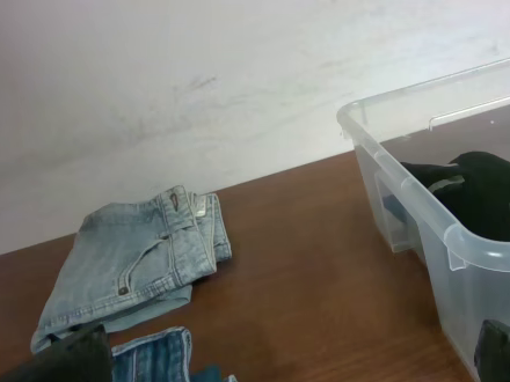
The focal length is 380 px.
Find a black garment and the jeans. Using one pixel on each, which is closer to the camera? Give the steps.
Black garment: pixel (497, 200), depth ≈ 30.6 cm
Jeans: pixel (152, 243), depth ≈ 47.4 cm
Comparison: 30.6 < 47.4
Closer to the camera: black garment
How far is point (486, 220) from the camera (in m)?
0.302
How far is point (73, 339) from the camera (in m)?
0.081
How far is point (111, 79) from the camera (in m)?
0.540
